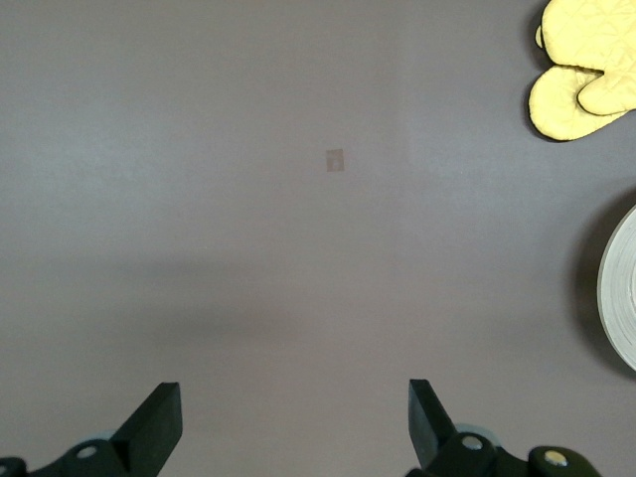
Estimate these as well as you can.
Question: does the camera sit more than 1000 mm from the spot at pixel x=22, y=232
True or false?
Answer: false

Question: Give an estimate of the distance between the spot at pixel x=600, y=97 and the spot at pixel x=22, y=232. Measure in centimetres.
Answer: 81.5 cm

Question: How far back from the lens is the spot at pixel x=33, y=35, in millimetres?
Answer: 533 mm

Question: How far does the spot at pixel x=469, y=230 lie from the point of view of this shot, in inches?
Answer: 21.0 in

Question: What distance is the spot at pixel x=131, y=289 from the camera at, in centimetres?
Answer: 55.9 cm

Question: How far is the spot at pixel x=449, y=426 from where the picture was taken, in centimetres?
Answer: 11.5 cm

